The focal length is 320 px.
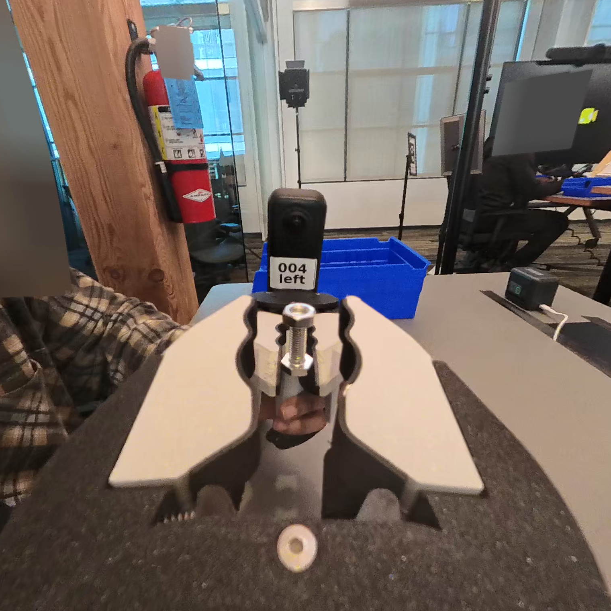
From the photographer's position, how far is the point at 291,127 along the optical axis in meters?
4.68

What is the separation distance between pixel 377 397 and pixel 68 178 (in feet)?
2.82

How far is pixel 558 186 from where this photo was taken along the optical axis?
7.260 ft

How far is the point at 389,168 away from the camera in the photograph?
16.732ft

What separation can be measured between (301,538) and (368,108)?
18.324 feet

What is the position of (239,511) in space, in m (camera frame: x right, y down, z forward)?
(-0.054, 0.167, 0.251)

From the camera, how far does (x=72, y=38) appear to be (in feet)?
1.99

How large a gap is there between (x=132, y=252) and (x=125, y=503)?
805mm

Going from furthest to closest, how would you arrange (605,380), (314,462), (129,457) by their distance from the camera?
(605,380) > (314,462) > (129,457)

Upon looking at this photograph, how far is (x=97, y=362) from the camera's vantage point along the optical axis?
1.273 feet

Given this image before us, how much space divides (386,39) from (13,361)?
562.7 centimetres

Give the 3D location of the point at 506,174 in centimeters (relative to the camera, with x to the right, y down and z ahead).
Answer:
(131.7, -85.1, 221.2)

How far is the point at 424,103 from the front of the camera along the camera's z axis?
4787mm

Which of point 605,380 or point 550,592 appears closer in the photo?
point 550,592

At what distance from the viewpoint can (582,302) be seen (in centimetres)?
61.8

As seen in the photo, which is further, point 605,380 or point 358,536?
point 605,380

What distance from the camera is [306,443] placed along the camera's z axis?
317 mm

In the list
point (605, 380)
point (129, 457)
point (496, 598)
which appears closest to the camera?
point (496, 598)

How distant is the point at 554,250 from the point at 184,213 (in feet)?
15.12

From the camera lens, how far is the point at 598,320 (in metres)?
0.55

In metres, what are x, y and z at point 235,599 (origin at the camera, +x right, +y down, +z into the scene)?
(-0.010, 0.040, 0.041)

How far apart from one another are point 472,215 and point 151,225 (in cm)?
225.4
